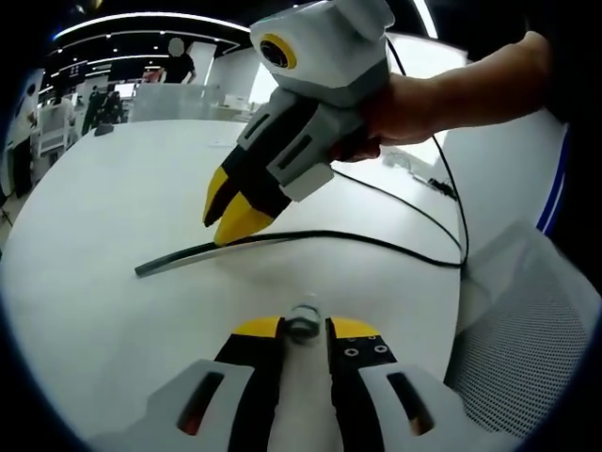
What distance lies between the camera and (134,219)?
15.3 cm

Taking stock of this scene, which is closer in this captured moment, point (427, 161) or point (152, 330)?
point (152, 330)

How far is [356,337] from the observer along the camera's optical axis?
0.082 m

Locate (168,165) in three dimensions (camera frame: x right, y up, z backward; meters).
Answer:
(-0.239, 0.112, -0.282)

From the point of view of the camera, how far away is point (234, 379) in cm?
4.8

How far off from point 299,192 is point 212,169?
0.260 m

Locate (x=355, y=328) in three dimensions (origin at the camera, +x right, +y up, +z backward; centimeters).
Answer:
(2.7, -5.2, -9.3)

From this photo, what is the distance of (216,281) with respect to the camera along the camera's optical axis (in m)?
0.138

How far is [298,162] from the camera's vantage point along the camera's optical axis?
0.109 metres

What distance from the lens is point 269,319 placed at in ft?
0.339

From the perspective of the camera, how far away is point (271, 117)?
0.408 feet

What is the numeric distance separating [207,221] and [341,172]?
0.445 meters

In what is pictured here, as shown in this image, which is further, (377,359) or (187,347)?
(187,347)

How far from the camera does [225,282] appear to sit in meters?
0.140

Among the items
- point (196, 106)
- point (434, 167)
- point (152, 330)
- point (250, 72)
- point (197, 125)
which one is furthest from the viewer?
point (250, 72)

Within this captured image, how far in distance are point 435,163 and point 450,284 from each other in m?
2.455

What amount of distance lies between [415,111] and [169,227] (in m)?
0.231
